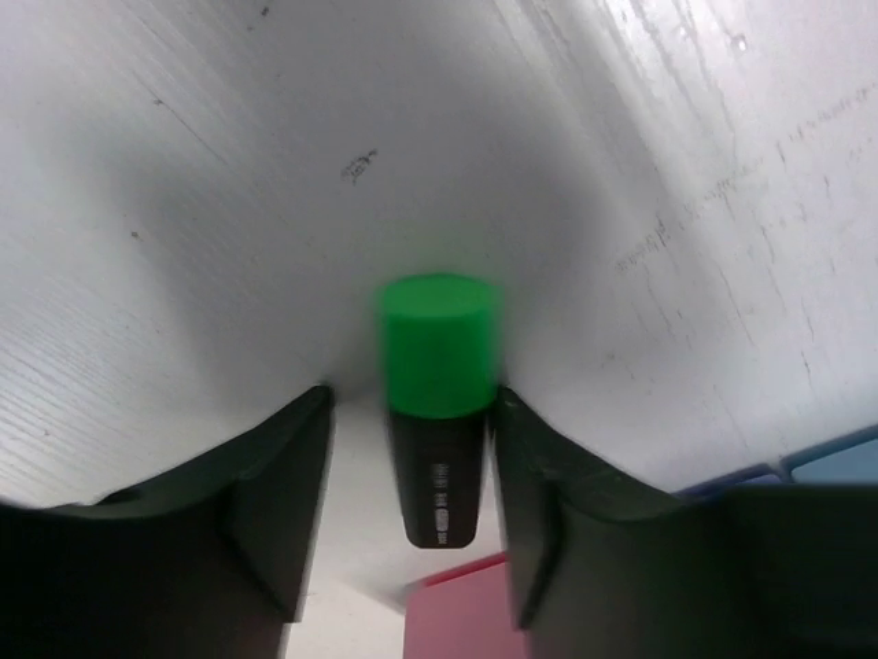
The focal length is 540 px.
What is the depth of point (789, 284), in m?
0.12
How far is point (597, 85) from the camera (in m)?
0.10
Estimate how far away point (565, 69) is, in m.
0.09
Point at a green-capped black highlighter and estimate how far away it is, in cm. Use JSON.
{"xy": [441, 319], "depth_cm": 11.4}
